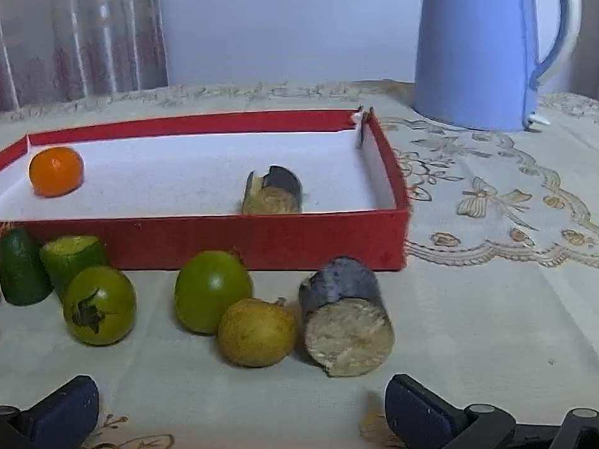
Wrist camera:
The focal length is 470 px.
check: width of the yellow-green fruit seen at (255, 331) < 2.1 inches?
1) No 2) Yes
2) Yes
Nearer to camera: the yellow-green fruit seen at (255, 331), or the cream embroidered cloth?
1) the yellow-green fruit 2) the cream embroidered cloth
1) the yellow-green fruit
